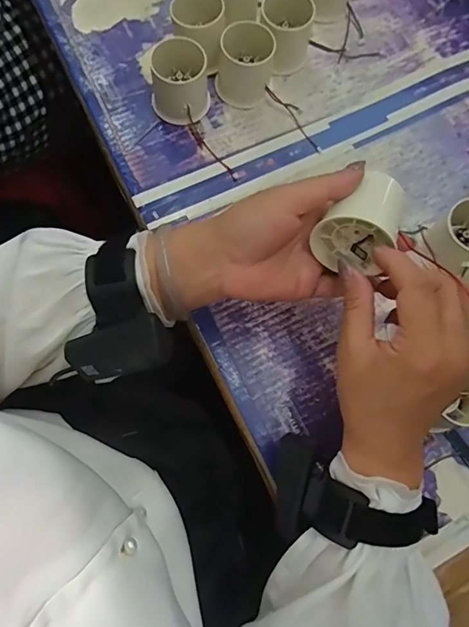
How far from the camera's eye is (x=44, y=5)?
1.536 feet

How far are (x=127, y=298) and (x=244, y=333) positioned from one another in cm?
12.0

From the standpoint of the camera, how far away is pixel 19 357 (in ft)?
0.979

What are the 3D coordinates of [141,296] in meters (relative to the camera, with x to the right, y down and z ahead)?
(-0.064, -0.012, 0.300)

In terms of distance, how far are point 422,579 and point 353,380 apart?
137mm

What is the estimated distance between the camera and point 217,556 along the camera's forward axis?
37.9 centimetres

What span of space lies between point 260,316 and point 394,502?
18.4 centimetres

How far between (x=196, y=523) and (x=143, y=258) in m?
0.234

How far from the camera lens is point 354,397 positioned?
267 mm

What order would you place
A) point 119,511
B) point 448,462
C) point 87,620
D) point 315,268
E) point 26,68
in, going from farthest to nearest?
point 26,68, point 448,462, point 315,268, point 119,511, point 87,620

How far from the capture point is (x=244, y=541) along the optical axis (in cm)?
40.3

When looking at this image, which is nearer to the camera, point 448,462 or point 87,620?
point 87,620

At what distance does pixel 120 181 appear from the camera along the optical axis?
1.365 feet

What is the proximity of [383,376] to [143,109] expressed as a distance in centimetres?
34.9

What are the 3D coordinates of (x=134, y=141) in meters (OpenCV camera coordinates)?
(-0.098, -0.167, 0.427)

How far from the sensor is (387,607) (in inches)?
10.12

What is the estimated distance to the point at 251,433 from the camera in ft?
1.176

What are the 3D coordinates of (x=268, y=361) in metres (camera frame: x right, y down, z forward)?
(0.029, 0.042, 0.376)

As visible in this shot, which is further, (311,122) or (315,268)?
(311,122)

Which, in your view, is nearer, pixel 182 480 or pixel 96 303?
pixel 96 303

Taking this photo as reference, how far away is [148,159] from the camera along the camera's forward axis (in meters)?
0.423

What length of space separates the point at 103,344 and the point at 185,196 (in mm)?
183

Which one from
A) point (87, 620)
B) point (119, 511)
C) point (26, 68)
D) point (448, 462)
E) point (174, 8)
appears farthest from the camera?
point (26, 68)
